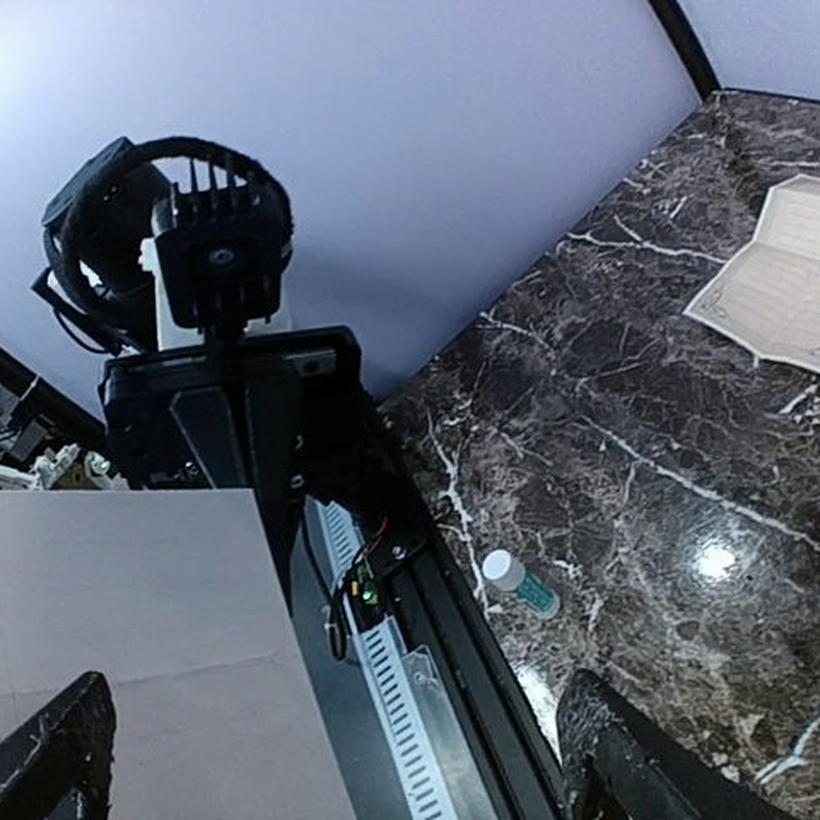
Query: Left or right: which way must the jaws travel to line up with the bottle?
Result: right
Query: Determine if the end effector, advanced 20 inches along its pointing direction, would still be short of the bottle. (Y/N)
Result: N
